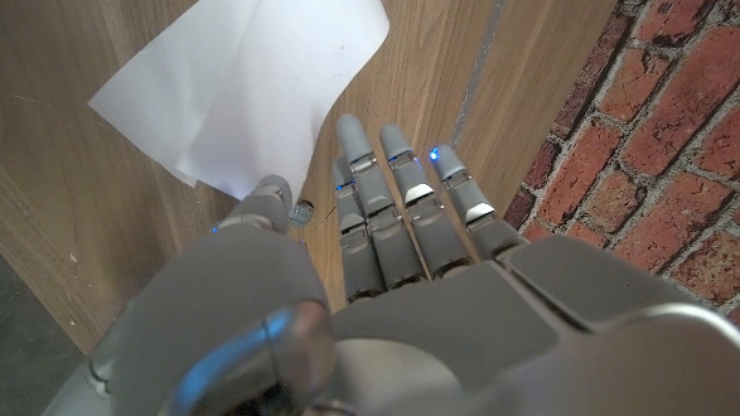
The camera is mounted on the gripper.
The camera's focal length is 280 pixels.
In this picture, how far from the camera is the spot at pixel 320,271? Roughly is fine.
0.41 m.
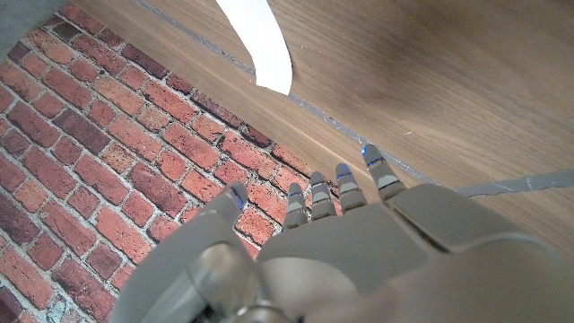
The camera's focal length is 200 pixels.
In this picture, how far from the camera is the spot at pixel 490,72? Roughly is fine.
0.13 m.
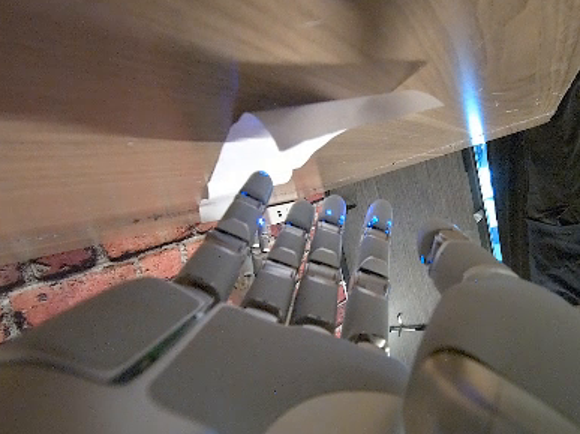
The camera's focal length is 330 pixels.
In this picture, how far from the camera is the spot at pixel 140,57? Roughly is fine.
0.10 m.
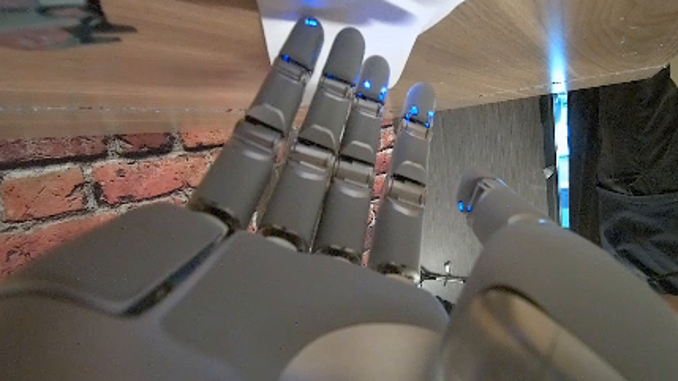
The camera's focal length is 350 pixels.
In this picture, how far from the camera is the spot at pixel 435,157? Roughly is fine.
2.27 m.
